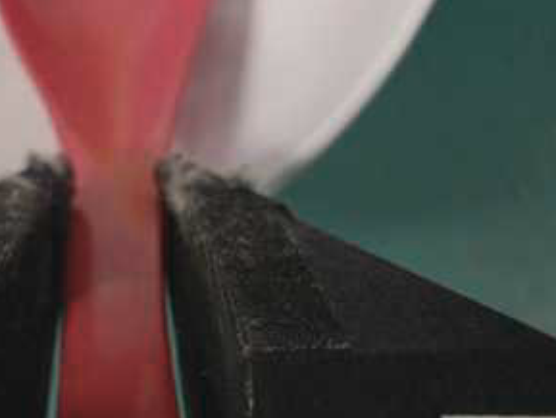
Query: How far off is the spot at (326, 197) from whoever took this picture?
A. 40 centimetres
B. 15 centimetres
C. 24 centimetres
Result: C
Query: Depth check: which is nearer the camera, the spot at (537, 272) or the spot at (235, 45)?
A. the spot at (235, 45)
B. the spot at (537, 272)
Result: A
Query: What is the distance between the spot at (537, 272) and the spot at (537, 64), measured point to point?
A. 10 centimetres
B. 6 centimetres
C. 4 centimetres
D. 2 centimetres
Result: C
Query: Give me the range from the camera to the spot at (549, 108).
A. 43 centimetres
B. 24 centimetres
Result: B
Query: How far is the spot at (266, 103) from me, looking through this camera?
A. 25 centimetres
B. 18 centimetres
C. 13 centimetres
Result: B
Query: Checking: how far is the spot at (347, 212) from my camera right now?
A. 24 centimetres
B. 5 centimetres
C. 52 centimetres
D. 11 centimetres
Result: A
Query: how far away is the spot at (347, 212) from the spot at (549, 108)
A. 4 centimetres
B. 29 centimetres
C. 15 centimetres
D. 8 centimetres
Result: A
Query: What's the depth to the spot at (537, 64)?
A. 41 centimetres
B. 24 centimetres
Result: B
